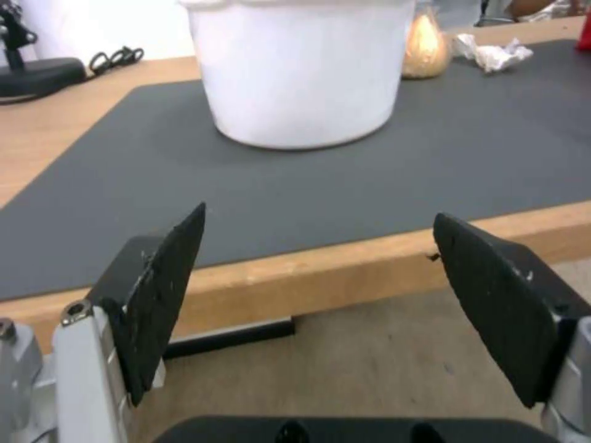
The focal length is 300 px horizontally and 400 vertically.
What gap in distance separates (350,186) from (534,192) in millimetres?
119

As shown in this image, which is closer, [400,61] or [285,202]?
[285,202]

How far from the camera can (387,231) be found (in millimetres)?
175

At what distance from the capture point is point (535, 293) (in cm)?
7.8

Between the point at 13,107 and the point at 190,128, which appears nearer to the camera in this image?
the point at 190,128

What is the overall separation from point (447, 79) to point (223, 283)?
377 mm

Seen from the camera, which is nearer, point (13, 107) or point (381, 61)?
point (381, 61)

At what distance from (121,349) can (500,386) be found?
1.153 metres

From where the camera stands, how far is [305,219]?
18.8cm

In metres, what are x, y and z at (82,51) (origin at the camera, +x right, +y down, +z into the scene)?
(-0.491, -0.298, 0.694)

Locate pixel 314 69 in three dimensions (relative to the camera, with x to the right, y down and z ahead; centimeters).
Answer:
(1.6, -8.5, 22.0)

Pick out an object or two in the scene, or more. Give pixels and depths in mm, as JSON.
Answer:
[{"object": "bowl", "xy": [302, 68], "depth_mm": 219}]

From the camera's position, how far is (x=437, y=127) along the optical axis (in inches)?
10.99

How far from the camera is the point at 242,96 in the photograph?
243 mm

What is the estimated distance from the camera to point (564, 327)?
2.82 inches

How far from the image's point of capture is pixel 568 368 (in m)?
0.071

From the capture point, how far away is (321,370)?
1.013m

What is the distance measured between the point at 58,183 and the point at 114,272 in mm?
205
